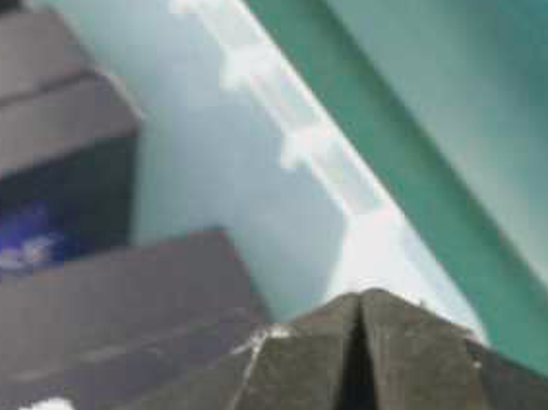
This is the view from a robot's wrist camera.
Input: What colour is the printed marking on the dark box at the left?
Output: The marking is blue with some white.
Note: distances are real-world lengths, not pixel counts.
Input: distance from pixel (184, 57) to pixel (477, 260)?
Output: From pixel (184, 57) to pixel (477, 260) it is 197 millimeters.
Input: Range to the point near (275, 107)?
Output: The camera sees the point near (275, 107) at a depth of 311 millimeters.
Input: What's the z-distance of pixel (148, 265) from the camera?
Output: Measured from the camera, pixel (148, 265) is 327 millimeters away.
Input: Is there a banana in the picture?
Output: No, there is no banana in the picture.
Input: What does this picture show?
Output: It shows a blurry close-up of dark box-shaped objects beside a pale notched edge, with a green area beyond it and dark gripper parts at the bottom.
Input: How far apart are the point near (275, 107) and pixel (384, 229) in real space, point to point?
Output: Going straight from the point near (275, 107) to pixel (384, 229) covers 43 millimeters.
